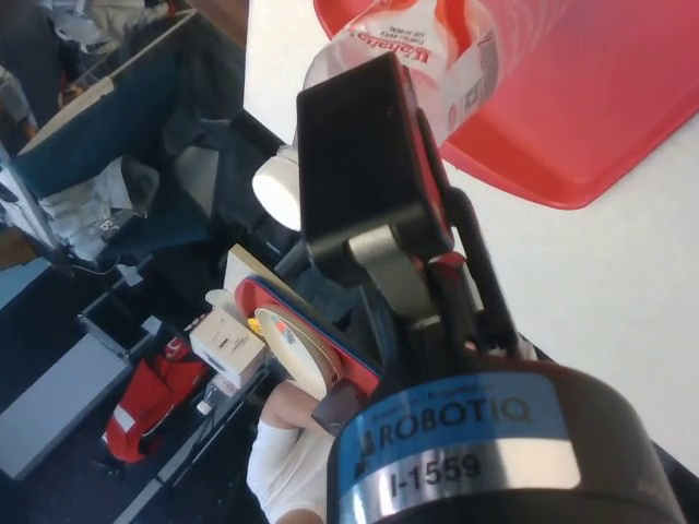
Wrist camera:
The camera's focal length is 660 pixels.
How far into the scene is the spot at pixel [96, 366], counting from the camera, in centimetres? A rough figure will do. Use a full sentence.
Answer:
The estimated depth of the spot at pixel [96, 366] from the camera is 441 centimetres.
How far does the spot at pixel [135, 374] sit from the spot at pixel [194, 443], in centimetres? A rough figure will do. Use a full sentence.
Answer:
A string stretched from the spot at pixel [194, 443] to the spot at pixel [135, 374] would measure 131 centimetres.
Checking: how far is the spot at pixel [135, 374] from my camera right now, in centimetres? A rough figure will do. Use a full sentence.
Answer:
The spot at pixel [135, 374] appears at a camera distance of 299 centimetres.
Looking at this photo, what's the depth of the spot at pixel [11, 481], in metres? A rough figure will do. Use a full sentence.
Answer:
The spot at pixel [11, 481] is at a depth of 4.15 metres.
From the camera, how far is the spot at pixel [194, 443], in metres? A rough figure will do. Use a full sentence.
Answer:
From the viewpoint of this photo, the spot at pixel [194, 443] is 4.15 metres away.
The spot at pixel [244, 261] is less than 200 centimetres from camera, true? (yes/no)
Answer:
Yes
